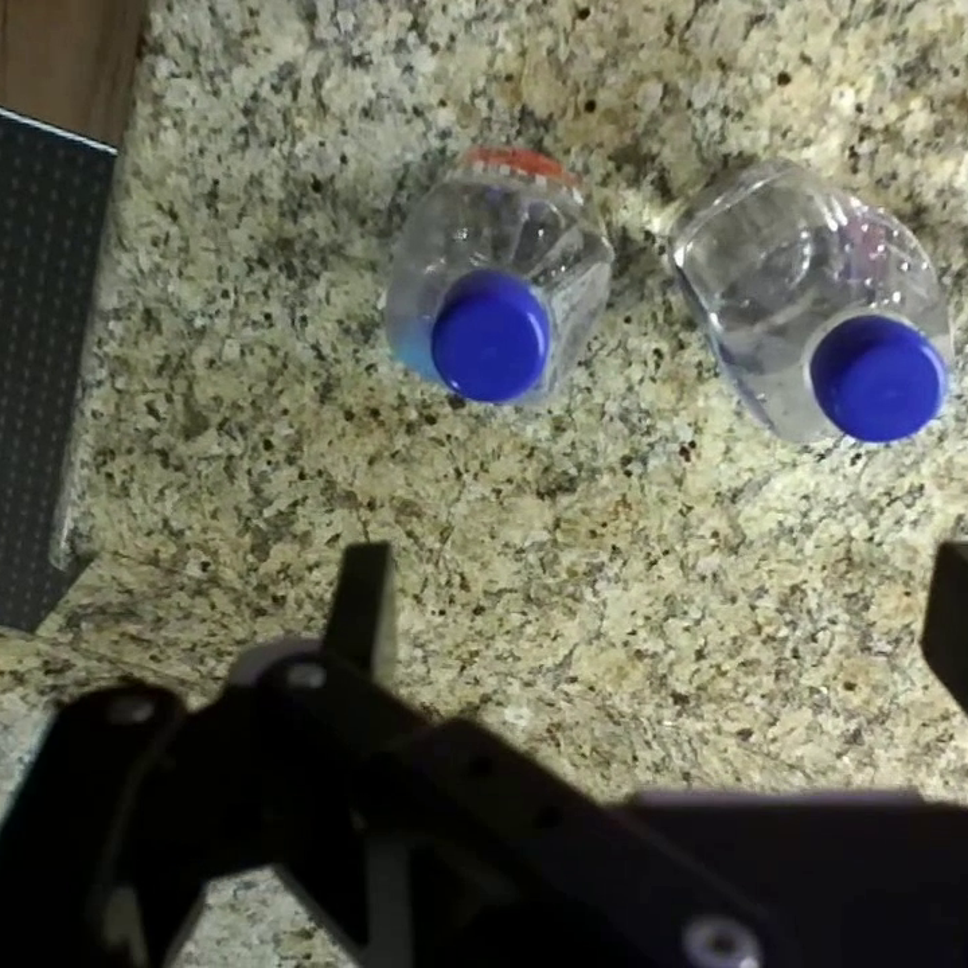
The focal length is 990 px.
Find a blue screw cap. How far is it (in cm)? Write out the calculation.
Position in the image: (881, 371)
Opposite edges: (831, 331), (925, 425)
Apparent size = sqrt((925 - 831)^2 + (425 - 331)^2) = 133 px
Physical size: about 3.3 cm
Distance from the camera = focal length * physical size / apparent size = 990 * 3.3 / 133 = 24.6 cm
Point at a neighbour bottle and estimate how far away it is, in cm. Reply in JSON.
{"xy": [808, 277], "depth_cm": 27.4}
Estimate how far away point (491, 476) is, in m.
0.459
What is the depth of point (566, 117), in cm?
39.2
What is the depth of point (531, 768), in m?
0.092
